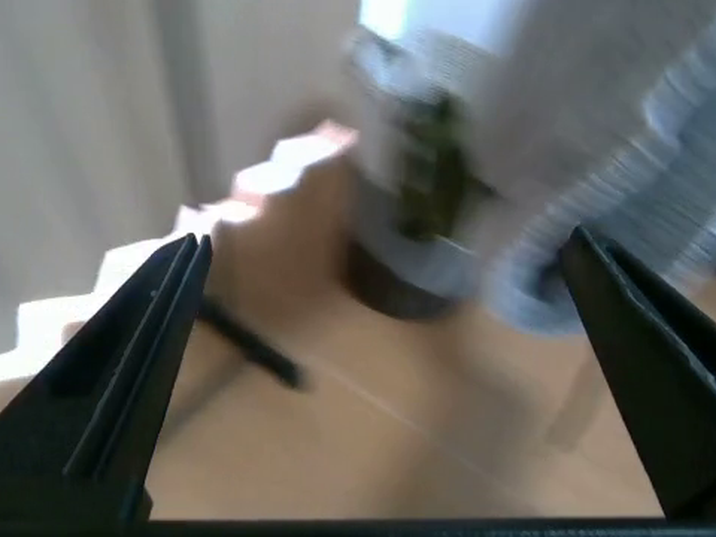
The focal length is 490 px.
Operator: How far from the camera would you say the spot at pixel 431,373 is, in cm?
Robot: 96.2 cm.
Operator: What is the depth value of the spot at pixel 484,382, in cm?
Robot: 95.5 cm.
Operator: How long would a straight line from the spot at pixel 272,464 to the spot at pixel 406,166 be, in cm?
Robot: 54.0 cm.
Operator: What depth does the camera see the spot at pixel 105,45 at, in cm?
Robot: 77.8 cm.
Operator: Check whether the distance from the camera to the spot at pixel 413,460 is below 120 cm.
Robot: Yes.
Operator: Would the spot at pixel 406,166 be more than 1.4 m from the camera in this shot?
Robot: No.
